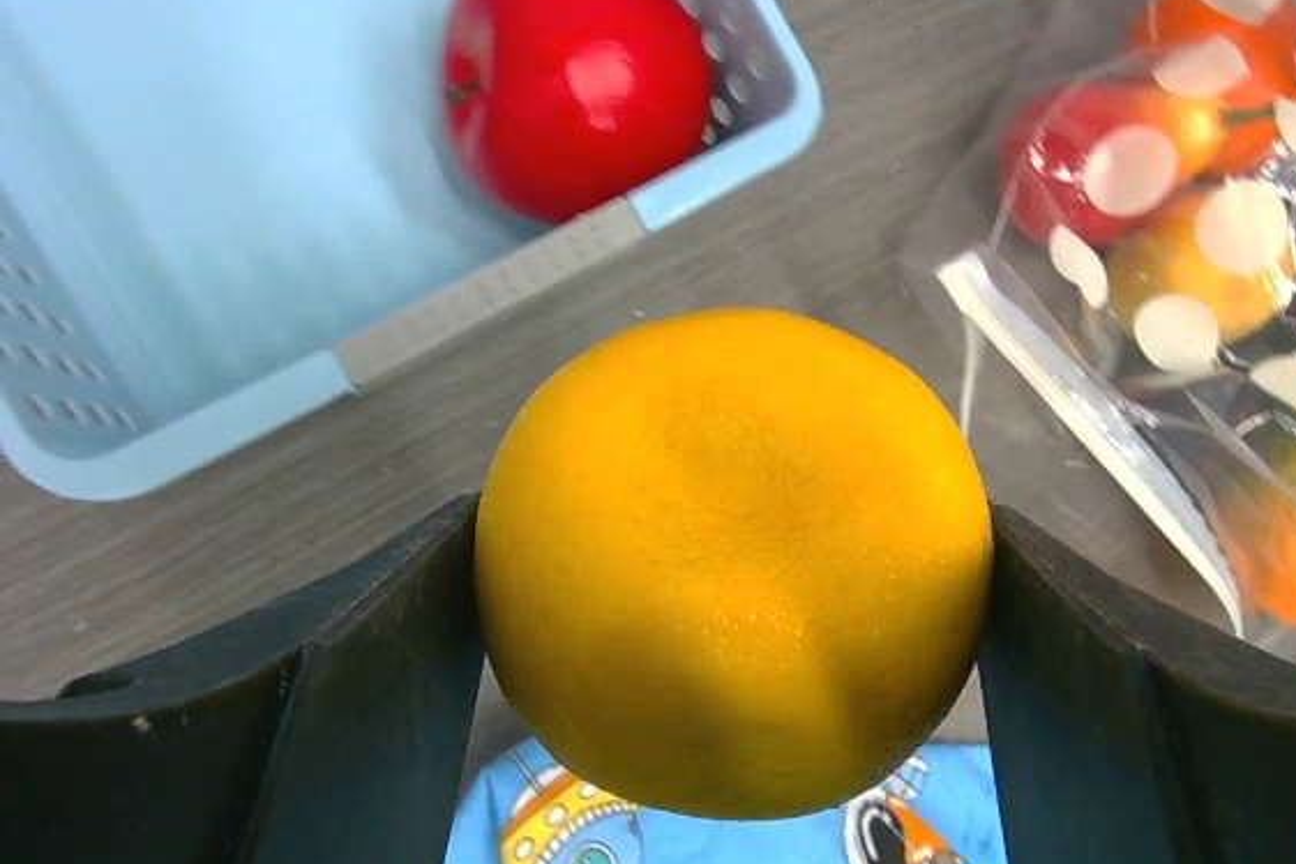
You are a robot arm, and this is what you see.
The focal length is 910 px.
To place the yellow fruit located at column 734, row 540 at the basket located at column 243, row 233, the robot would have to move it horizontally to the left in the image.
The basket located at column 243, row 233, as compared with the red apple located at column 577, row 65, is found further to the left in the image.
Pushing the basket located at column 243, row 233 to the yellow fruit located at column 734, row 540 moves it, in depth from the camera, closer
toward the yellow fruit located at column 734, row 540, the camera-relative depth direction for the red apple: closer
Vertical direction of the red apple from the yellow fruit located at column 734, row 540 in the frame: up
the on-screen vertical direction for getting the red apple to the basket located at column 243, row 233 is down
